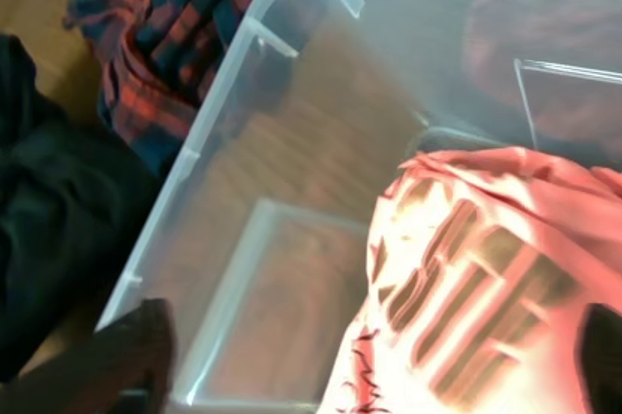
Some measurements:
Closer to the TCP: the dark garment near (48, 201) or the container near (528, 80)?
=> The container.
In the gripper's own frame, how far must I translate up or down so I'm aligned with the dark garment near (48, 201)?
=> 10.6 cm down.
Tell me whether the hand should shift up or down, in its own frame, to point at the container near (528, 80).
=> Up.
